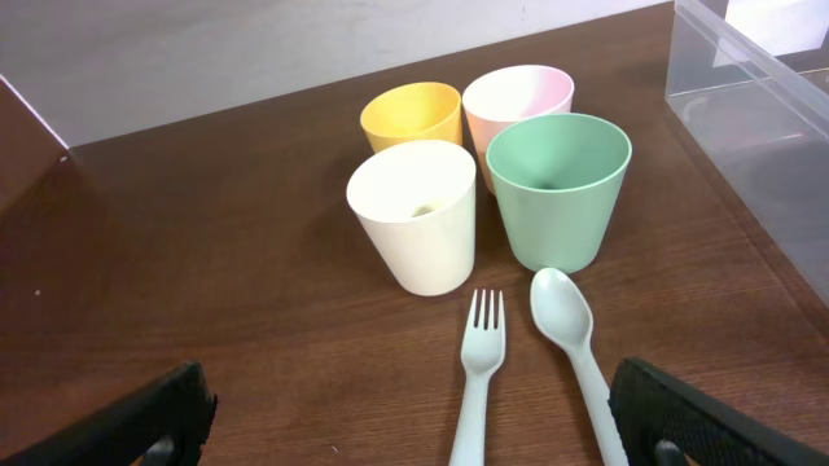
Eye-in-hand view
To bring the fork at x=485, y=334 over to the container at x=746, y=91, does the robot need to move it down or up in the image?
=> Up.
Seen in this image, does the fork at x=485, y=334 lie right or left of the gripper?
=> Right.
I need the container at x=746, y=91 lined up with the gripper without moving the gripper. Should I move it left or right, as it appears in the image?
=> Left.
